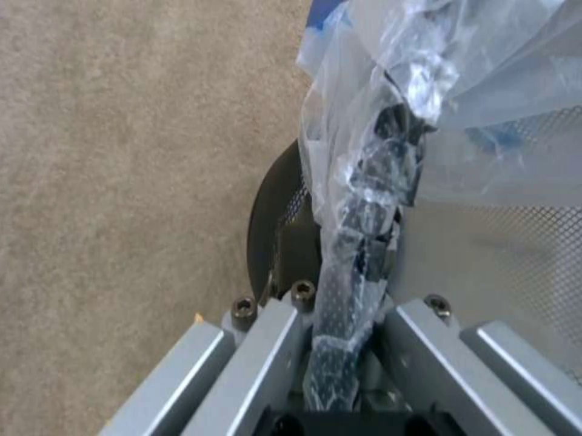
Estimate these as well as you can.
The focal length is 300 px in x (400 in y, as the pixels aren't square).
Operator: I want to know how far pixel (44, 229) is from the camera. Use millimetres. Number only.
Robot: 337
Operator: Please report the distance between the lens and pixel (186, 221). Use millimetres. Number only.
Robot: 367
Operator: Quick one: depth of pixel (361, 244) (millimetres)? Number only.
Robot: 89
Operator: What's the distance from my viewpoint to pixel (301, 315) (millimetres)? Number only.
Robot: 96
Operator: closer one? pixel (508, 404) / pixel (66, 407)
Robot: pixel (508, 404)
